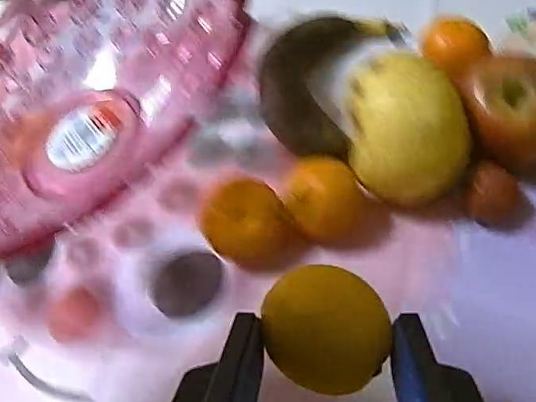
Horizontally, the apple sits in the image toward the right.
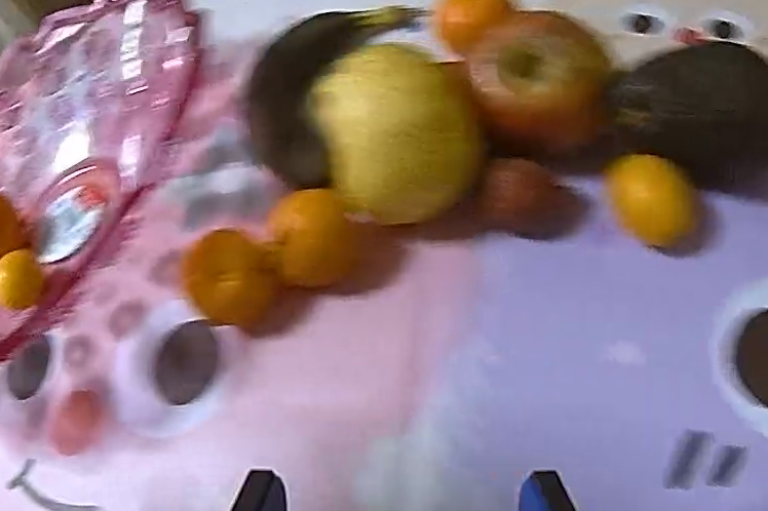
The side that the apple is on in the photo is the right.
